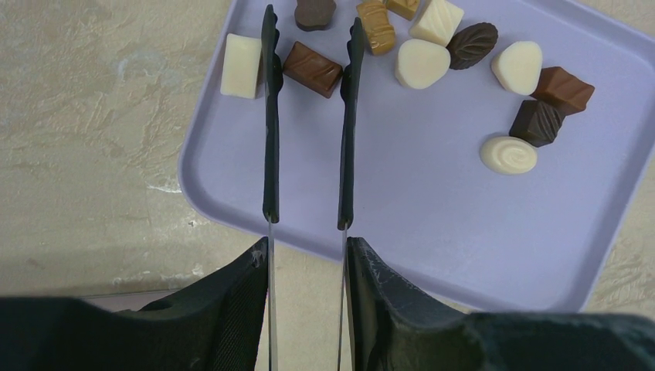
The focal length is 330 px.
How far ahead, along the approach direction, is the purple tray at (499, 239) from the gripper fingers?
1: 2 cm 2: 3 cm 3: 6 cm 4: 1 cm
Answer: 3: 6 cm
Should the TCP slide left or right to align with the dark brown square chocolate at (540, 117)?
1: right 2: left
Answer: 1: right
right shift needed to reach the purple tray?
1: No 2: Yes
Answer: 2: Yes
